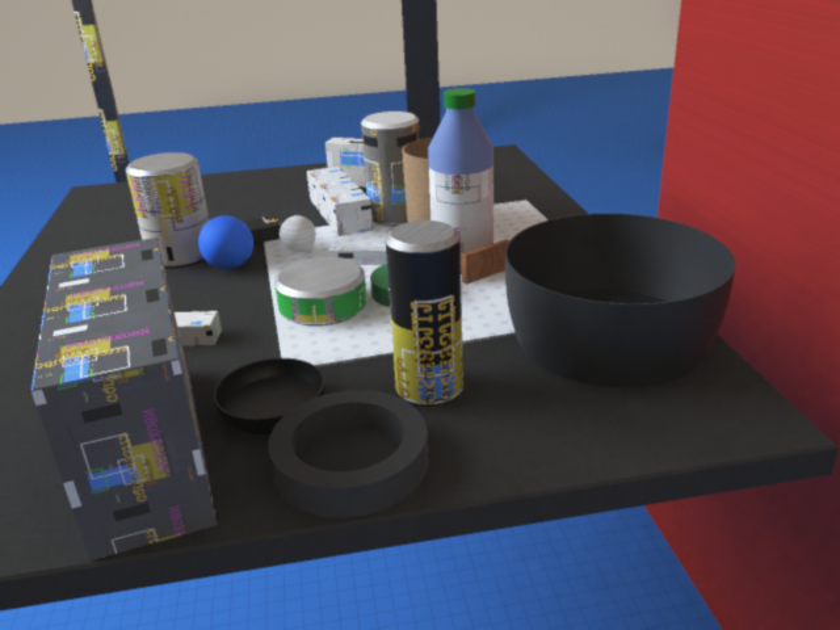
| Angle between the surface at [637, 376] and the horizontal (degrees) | 72 |
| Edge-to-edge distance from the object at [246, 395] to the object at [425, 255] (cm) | 5.4 |
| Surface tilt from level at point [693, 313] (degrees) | 89 |
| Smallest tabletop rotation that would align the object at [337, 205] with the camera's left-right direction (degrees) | 69 |
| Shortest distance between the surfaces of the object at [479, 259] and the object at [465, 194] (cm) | 0.8 |
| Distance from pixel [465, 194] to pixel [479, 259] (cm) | 6.5 |
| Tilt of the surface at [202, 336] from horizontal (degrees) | 90 |
